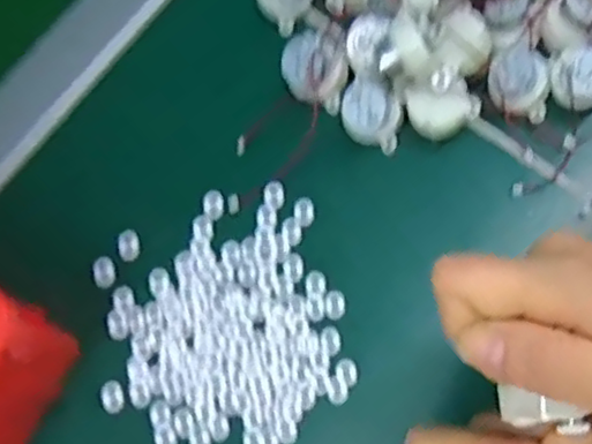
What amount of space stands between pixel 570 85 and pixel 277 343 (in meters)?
0.203

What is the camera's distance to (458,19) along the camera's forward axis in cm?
38.1

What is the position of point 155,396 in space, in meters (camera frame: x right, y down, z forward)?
(-0.068, 0.088, 0.386)

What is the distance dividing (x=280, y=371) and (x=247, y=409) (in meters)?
0.024

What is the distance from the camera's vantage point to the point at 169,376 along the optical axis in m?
0.386

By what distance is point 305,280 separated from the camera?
38.7 cm

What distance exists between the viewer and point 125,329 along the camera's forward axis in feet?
1.309

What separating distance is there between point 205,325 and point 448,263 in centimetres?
19.1

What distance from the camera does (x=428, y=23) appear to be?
14.56 inches

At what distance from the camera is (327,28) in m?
0.427

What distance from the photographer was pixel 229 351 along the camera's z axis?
0.383 m

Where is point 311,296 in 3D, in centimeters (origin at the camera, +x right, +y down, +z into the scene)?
(1.0, 3.9, 38.4)

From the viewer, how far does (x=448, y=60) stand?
0.374 meters

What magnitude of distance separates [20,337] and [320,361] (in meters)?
0.150

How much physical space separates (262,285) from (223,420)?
7.0cm

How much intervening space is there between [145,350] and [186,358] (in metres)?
0.022

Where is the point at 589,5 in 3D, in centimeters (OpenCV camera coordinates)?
(15.6, -11.6, 36.6)

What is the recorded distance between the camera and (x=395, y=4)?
378mm
